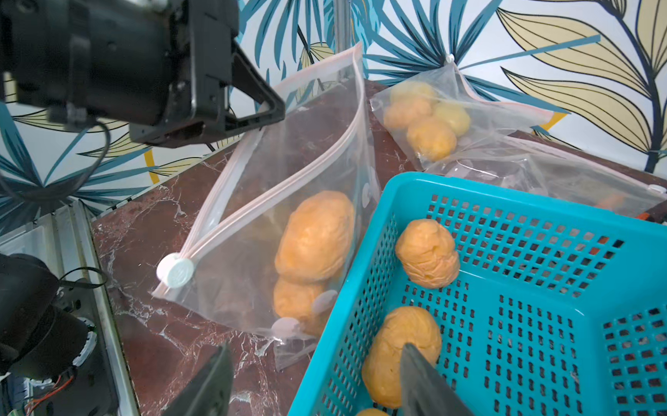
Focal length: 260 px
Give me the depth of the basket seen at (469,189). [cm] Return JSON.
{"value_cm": 29.0}
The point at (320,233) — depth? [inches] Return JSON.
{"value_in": 7.8}
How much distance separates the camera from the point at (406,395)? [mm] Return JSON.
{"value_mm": 89}
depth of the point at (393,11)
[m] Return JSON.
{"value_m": 0.617}
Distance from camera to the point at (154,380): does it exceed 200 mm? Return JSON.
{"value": true}
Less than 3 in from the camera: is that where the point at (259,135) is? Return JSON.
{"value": false}
